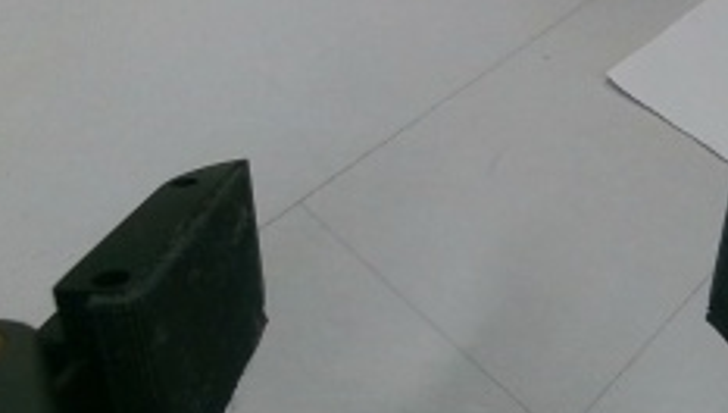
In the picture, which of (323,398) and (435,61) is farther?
(435,61)

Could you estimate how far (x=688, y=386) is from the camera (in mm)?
148

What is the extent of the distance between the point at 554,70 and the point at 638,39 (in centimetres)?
3.4

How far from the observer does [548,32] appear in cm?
22.6

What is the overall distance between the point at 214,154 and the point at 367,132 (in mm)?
44

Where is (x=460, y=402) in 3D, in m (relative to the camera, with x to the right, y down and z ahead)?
(0.022, 0.045, 0.150)

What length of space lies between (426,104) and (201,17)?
0.275 ft

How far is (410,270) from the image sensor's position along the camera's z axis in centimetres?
17.3

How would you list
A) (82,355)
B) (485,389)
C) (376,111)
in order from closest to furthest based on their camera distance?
(82,355) → (485,389) → (376,111)

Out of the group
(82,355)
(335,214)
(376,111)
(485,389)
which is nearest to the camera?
(82,355)

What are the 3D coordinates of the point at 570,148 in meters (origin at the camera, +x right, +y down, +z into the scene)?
(0.060, -0.017, 0.195)

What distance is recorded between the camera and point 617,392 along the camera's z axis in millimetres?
149

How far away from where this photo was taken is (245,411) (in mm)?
153

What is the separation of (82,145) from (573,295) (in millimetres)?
143

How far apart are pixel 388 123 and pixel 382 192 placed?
0.085ft

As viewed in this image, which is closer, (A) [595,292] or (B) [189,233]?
(B) [189,233]

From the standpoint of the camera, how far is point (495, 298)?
166 mm

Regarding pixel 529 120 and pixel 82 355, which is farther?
pixel 529 120

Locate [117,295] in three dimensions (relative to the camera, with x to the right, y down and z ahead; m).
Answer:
(-0.026, 0.010, 0.075)

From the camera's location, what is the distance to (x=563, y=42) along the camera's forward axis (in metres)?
0.223

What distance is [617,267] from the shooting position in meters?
0.169

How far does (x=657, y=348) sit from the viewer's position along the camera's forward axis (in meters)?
0.155
